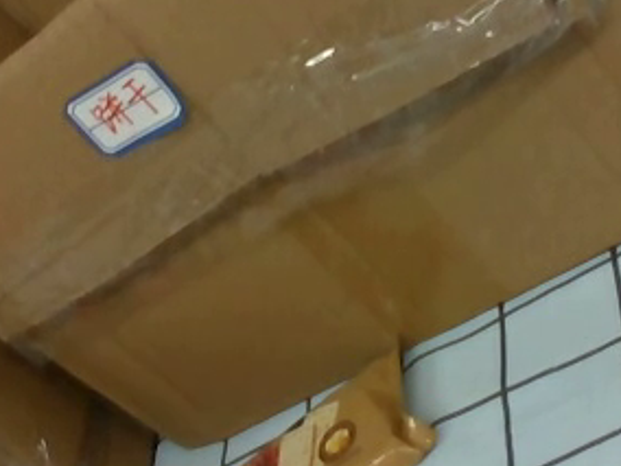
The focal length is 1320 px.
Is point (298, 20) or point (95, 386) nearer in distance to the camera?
point (298, 20)

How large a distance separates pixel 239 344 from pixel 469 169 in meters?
0.128

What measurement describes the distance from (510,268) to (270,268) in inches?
3.47

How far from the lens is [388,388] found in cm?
48.6

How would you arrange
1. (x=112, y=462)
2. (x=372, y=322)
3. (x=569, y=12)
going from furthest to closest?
(x=112, y=462) → (x=372, y=322) → (x=569, y=12)

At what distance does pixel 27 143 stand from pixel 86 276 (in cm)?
6.2

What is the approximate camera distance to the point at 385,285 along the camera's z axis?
49.3 cm

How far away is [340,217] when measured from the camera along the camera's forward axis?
468 mm

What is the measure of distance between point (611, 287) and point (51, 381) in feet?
0.788

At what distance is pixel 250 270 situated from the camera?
0.490 metres

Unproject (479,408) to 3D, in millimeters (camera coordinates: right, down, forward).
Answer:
(61, 62, 468)

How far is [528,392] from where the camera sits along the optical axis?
457 millimetres

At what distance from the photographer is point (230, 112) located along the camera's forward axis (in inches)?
16.94

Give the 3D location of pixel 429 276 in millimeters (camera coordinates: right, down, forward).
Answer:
(44, 16, 488)

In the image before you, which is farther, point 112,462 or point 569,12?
point 112,462

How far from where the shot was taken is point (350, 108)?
422mm

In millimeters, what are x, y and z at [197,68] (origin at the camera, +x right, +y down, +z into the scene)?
(-35, -51, 421)

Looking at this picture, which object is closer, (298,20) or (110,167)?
(298,20)

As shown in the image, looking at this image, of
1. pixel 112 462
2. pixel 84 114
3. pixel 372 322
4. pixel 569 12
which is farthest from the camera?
pixel 112 462

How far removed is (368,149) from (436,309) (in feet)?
0.289

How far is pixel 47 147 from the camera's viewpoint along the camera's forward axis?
0.453m

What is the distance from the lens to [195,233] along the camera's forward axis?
1.559 feet

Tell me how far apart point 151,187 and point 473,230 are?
0.113 metres
